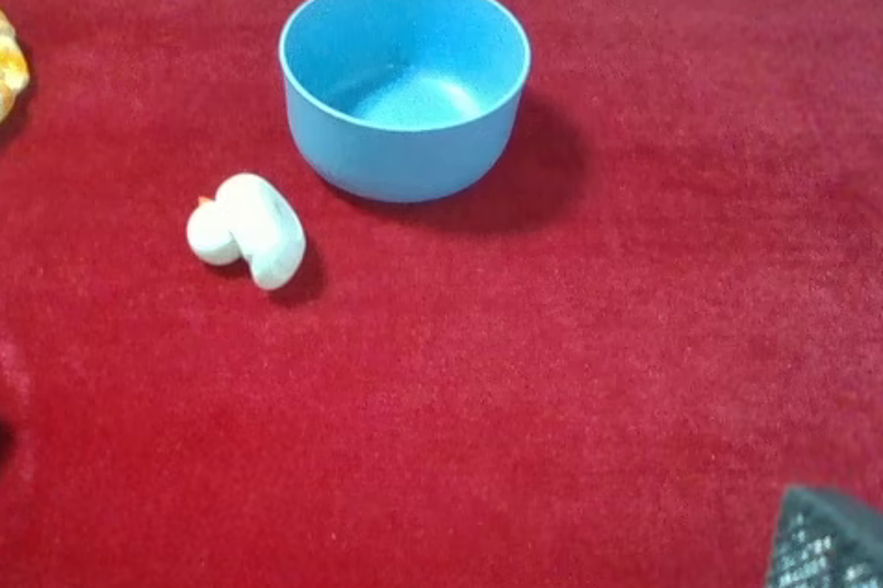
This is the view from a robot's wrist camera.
Input: Edge to edge, how wide is the white toy at (251, 223)? Answer in a sentence.
Output: I'd put it at 3.5 centimetres.
Input: Let me know the depth of the white toy at (251, 223). Answer in a sentence.
Output: I'd estimate 47.6 centimetres.
Input: Report the longest visible dimension of the white toy at (251, 223). Tell me briefly.
Output: Around 5.1 centimetres, longest side.
Input: How far are the white toy at (251, 223) and the bowl at (403, 65) from each other? Tell me briefly.
Output: Estimated: 15.9 centimetres.
